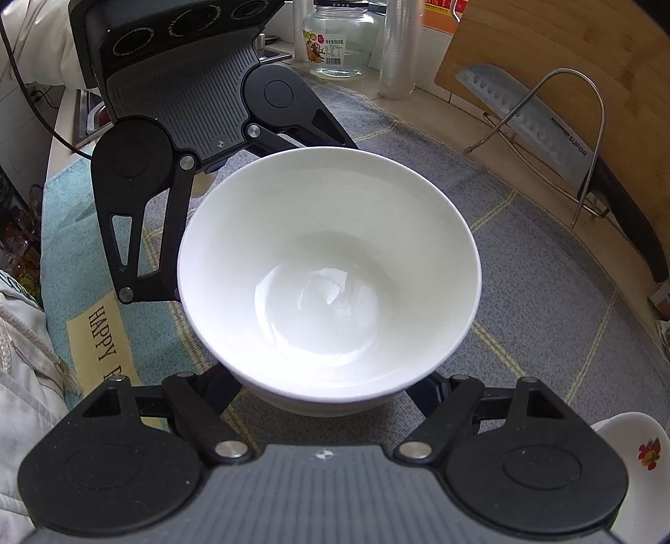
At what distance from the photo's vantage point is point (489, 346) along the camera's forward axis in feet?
0.60

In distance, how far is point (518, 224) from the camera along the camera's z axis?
242 millimetres

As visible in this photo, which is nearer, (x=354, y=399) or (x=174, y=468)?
(x=174, y=468)

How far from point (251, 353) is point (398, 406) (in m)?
0.10

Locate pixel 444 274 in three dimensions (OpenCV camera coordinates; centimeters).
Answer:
(4.6, -0.5, 11.4)

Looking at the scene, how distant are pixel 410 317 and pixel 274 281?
0.06m

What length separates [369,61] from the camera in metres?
0.42

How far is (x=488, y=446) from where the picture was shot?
0.05 metres

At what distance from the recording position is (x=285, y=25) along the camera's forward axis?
51.6cm

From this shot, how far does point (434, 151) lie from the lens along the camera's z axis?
29.4cm

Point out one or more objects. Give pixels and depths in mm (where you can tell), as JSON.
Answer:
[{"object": "wooden cutting board", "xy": [586, 55]}, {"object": "cleaver", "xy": [527, 121], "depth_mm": 224}, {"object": "wire rack", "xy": [582, 138]}]

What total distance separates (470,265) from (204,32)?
0.16 metres

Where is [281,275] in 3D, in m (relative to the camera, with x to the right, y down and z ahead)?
(-0.019, -0.005, 0.138)

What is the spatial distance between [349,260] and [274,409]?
0.306ft

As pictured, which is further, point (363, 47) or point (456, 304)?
point (363, 47)

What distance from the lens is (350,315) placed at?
0.439ft

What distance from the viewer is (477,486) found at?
41 millimetres

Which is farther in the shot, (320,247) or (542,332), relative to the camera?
(542,332)
